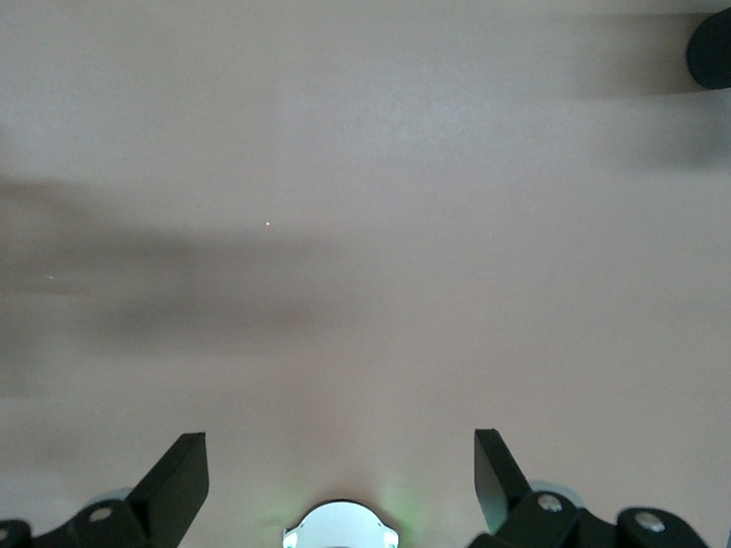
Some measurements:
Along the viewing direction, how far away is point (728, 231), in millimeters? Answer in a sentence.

Point (728, 231) sits 643 millimeters from the camera.

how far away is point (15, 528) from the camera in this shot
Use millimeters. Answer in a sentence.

The distance between the lens and point (15, 528) is 98 millimeters.

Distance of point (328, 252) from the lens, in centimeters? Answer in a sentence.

Point (328, 252) appears at a camera distance of 63.9 centimeters.

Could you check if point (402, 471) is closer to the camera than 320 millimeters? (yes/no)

no

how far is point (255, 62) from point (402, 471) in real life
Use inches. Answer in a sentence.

From point (402, 471) to point (255, 62) it is 25.1 inches.

